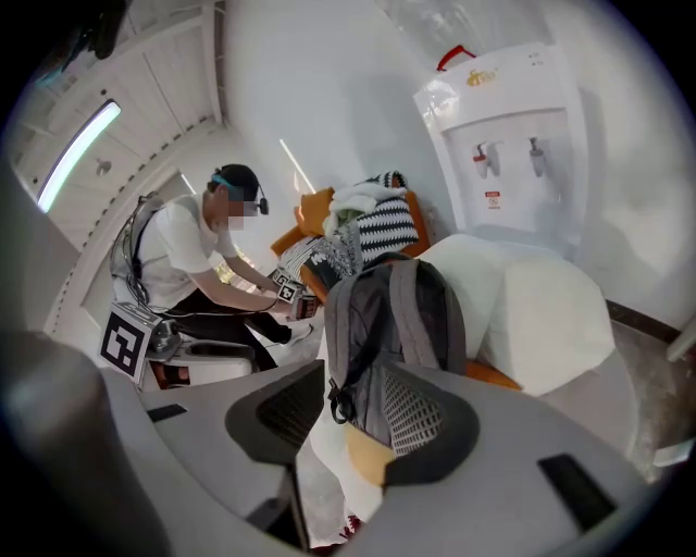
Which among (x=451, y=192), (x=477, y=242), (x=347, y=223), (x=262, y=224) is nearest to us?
(x=477, y=242)

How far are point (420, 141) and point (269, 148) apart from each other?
1.78 m

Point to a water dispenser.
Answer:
[506,143]

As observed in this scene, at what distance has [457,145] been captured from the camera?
239 millimetres

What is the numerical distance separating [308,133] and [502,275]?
4.538ft

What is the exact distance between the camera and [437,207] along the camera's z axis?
0.69 metres

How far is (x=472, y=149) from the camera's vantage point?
0.23 metres

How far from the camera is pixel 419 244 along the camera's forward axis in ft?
2.65

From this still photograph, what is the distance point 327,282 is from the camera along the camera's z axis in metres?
0.58

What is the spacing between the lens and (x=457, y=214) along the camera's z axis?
35.4cm

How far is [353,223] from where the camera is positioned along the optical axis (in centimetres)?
62.2

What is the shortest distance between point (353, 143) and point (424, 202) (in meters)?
0.52

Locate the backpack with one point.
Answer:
[396, 311]

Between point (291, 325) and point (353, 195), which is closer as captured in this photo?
point (353, 195)

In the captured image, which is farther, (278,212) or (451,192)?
(278,212)

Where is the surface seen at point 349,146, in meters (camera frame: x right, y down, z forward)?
(-0.008, -0.777, 0.795)

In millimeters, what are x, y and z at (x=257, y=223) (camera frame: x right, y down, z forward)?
(-1530, -922, 2380)

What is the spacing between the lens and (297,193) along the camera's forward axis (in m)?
1.76

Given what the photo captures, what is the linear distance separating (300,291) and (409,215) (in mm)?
571
